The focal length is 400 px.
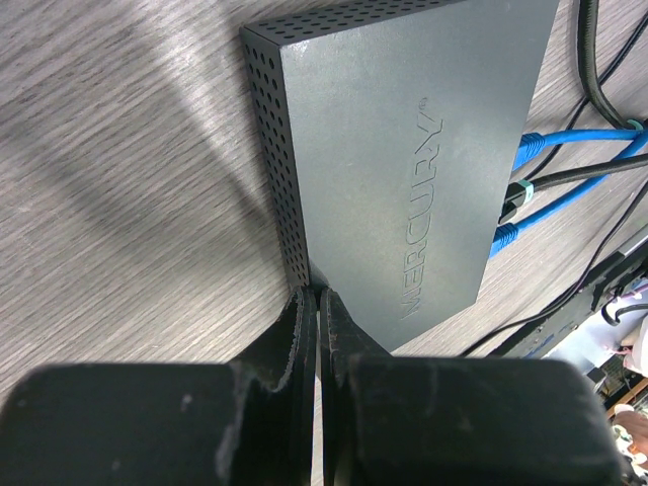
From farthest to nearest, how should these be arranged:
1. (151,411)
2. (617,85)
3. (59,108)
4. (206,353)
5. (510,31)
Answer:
(617,85), (206,353), (510,31), (59,108), (151,411)

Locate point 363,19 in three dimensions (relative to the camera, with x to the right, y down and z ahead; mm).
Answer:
(10, -57, 100)

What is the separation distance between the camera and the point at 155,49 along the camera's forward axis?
0.097m

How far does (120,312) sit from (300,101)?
9.6cm

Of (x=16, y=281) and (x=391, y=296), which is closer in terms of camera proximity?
(x=16, y=281)

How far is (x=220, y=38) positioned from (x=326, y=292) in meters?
0.082

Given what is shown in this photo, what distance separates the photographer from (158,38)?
0.096 meters

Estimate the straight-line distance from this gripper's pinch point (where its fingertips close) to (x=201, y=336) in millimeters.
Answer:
55

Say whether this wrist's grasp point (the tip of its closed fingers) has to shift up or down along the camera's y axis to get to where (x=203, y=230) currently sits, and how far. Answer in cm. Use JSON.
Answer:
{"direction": "up", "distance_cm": 2.3}

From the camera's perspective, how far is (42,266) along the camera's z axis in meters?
0.114

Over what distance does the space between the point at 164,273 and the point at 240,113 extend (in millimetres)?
61

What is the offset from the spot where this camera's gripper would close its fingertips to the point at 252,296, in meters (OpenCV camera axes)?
(-0.027, 0.003, 0.019)

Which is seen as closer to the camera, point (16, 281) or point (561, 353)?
point (16, 281)

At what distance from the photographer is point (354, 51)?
0.098 m

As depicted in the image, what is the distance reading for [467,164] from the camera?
148 millimetres

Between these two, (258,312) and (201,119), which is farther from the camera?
(258,312)

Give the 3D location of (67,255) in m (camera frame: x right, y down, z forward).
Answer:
(-0.076, 0.003, 0.116)

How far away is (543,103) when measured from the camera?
0.196 meters

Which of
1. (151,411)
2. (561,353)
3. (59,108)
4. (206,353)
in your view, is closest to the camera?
(151,411)

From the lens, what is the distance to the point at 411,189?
140 mm

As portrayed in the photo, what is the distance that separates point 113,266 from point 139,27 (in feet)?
0.232

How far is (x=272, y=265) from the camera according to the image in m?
0.164

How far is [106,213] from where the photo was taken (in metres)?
0.115

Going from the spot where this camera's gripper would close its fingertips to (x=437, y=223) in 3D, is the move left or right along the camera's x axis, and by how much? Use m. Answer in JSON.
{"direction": "right", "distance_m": 0.049}

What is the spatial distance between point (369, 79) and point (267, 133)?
3.3 centimetres

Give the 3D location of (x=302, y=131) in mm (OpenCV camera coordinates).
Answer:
(-6, -30, 104)

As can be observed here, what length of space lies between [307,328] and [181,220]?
5.8 cm
